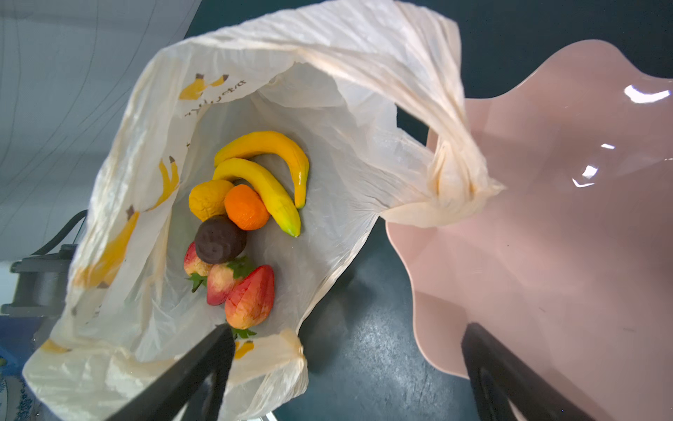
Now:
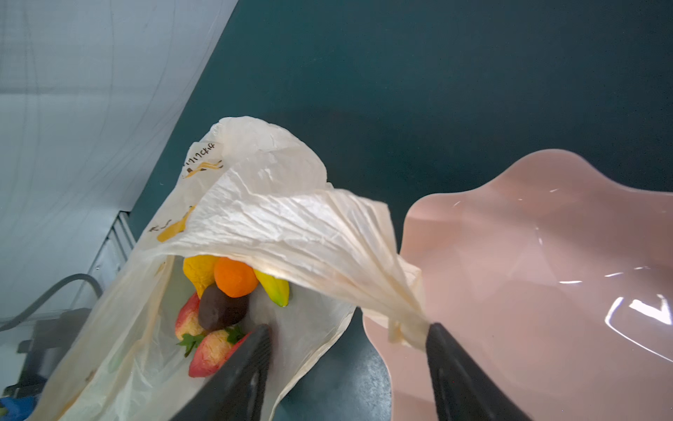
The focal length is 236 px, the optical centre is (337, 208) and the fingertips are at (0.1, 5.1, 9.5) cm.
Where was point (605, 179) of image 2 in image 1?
[635, 70]
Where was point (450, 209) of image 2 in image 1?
[477, 115]
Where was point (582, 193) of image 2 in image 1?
[609, 93]
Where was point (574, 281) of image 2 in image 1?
[587, 184]
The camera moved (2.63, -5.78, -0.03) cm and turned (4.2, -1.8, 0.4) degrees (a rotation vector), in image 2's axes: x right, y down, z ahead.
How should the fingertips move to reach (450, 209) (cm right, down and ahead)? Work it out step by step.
Same point in image 1: (477, 115)
Lens distortion: small, but non-square pixels can throw off triangulation
Depth by eye ~ 20.2 cm
Right of the camera = (x - centre x) * depth / focal length = (450 - 337) * 20.2 / 236 = 9.7 cm
Down from the camera = (y - centre y) * depth / focal length = (209 - 208) * 20.2 / 236 = 0.1 cm
Offset = (right, down, depth) - fingertips = (9.7, 0.1, 20.2) - (0.1, 5.1, 9.5) = (9.6, -5.0, 10.7) cm
Between the fingers? no
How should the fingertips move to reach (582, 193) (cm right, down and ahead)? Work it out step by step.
Same point in image 1: (609, 93)
Lens distortion: small, but non-square pixels can throw off triangulation
Depth by eye ~ 17.4 cm
Right of the camera = (x - centre x) * depth / focal length = (582 - 337) * 17.4 / 236 = 18.1 cm
Down from the camera = (y - centre y) * depth / focal length = (193 - 208) * 17.4 / 236 = -1.1 cm
Offset = (right, down, depth) - fingertips = (18.1, -1.1, 17.4) - (0.1, 5.1, 9.5) = (18.0, -6.2, 7.9) cm
Between the fingers? no
